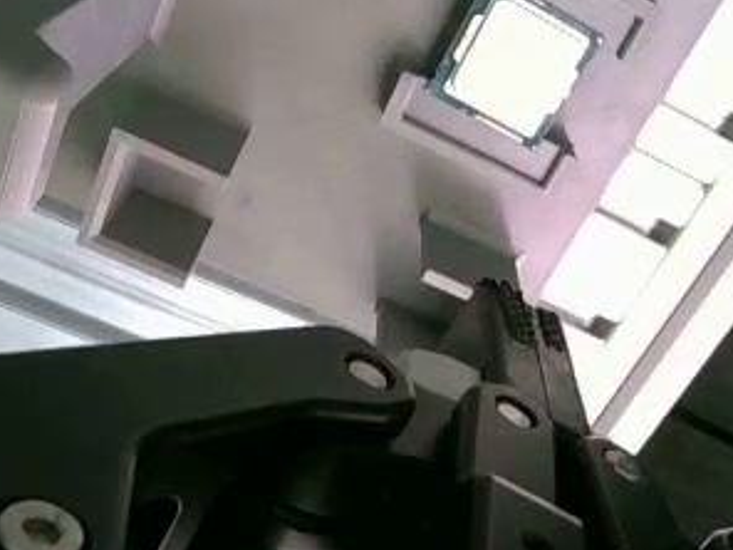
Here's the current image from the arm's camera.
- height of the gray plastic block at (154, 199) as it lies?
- 41 millimeters.
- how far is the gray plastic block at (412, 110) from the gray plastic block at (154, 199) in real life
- 86 millimeters.
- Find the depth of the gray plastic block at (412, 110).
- 288 millimeters.
